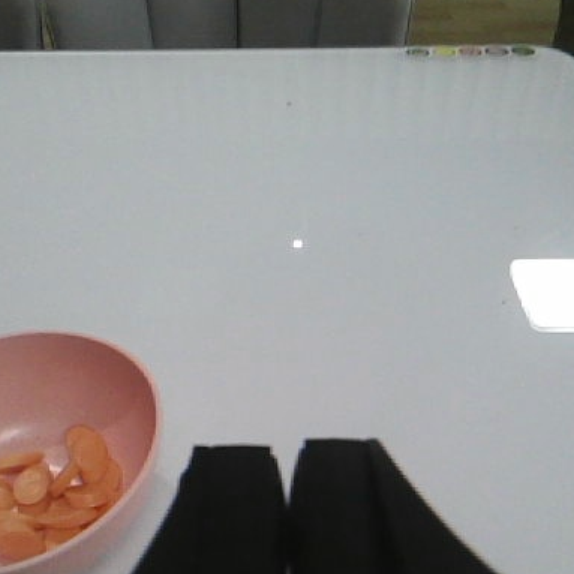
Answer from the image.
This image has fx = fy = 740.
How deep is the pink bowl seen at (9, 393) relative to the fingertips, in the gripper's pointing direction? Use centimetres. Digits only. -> 23.1
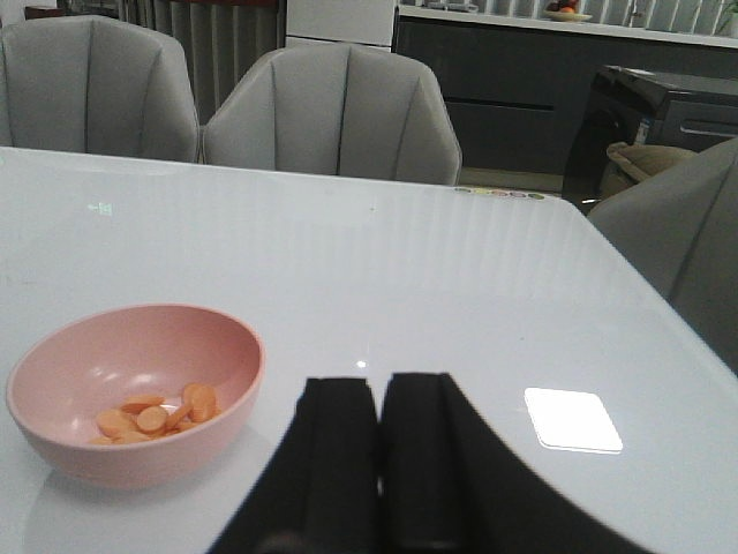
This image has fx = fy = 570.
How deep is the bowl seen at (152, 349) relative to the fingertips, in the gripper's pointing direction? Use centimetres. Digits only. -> 22.9
